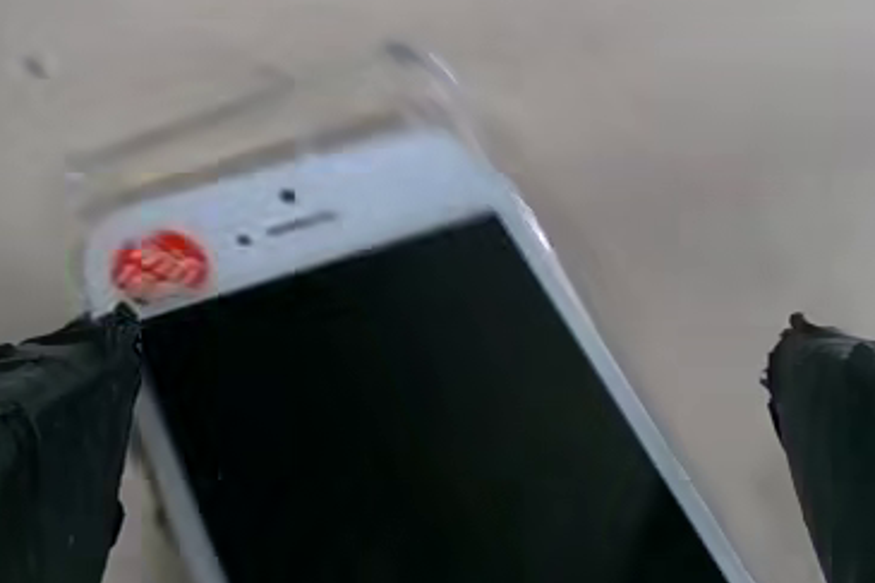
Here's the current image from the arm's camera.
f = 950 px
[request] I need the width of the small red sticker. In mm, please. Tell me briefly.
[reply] The real-world width of the small red sticker is close to 12 mm.
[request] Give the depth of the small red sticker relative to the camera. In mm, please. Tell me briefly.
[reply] The estimated depth of the small red sticker from the camera is 127 mm.
